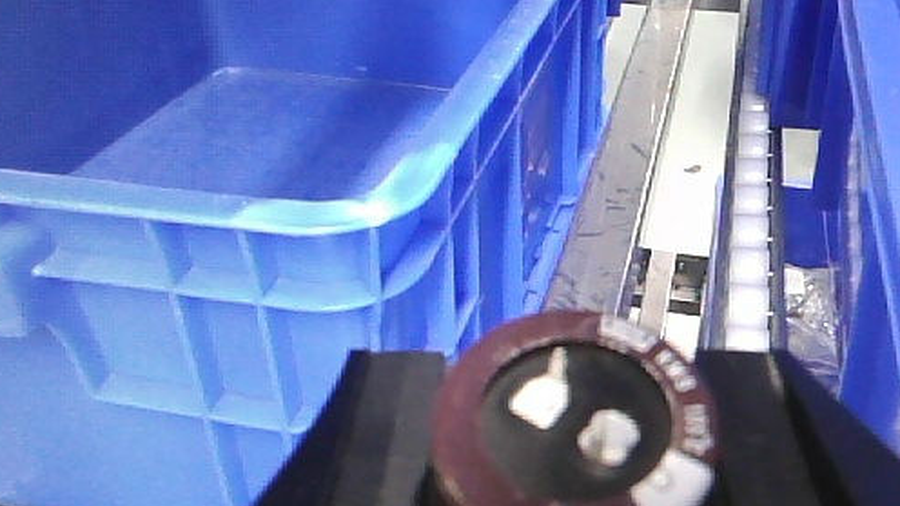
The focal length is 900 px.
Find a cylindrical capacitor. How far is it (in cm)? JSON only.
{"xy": [574, 445], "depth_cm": 8.5}
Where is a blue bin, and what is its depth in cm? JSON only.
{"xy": [300, 138], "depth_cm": 59.6}
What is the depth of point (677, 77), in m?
0.714
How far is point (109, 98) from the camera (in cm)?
56.6
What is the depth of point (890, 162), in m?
0.245
